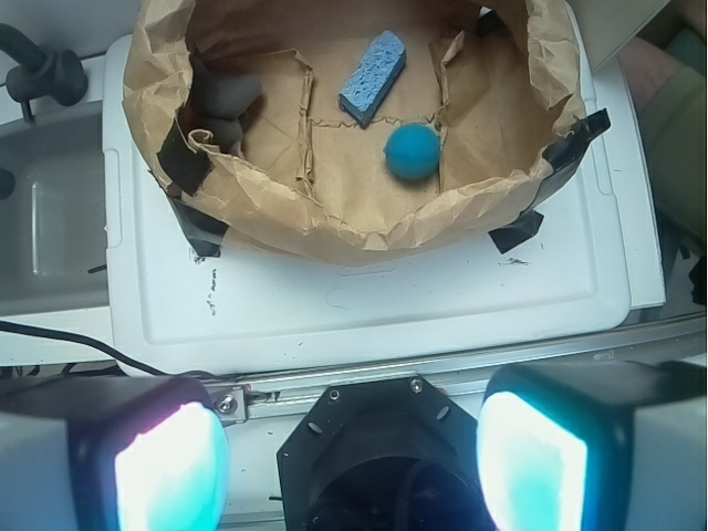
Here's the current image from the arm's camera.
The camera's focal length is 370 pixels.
**Give your best guess for how wide the blue sponge near (367,87) is.
[a] 0.016 m [b] 0.009 m [c] 0.056 m [d] 0.030 m**
[d]

**Give your best guess for how wide the teal ball is.
[a] 0.079 m [b] 0.011 m [c] 0.022 m [d] 0.041 m**
[d]

**Tell me the distance between the camera and the teal ball.
[a] 0.274 m [b] 0.127 m [c] 0.058 m [d] 0.594 m**
[a]

